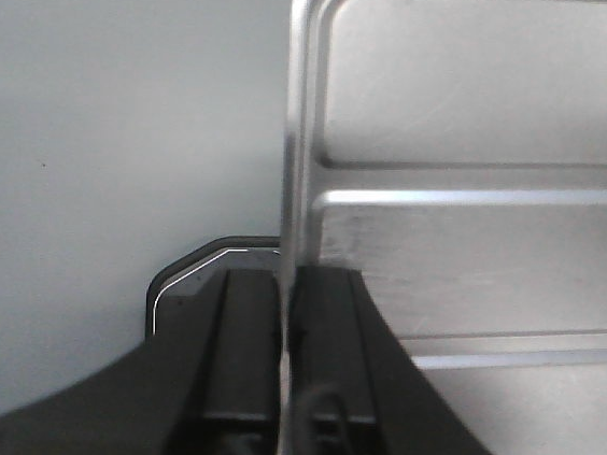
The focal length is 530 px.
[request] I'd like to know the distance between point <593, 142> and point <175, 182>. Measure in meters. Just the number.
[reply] 0.800
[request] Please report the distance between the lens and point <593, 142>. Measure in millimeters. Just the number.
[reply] 151
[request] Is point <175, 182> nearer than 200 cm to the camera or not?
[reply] Yes
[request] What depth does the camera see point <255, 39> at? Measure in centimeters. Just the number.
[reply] 87.4
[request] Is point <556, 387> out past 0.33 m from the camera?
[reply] No
